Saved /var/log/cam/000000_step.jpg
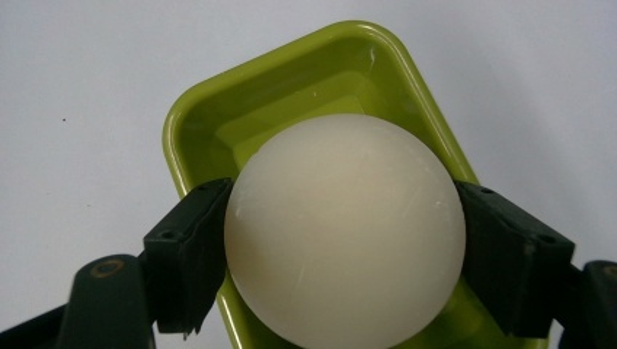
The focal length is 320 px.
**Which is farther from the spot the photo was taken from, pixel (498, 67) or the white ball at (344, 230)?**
pixel (498, 67)

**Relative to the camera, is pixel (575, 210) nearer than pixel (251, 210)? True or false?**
False

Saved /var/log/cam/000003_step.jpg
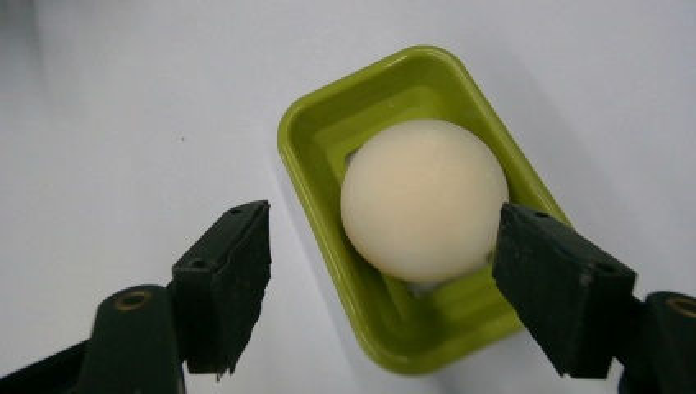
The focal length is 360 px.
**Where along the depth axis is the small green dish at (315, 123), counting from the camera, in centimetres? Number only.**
17.6

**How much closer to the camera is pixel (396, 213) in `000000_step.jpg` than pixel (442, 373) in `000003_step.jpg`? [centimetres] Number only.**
8.8

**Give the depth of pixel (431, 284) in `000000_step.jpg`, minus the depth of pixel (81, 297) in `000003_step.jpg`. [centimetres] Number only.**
-12.5

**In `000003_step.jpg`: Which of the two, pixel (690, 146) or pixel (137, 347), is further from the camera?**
pixel (690, 146)

